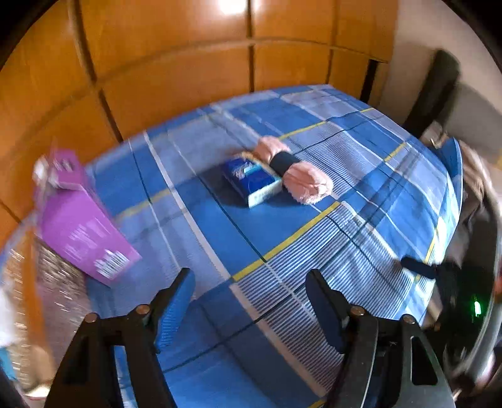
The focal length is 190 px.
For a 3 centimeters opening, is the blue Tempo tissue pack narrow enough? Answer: nope
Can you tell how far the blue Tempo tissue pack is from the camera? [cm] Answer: 23.1 centimeters
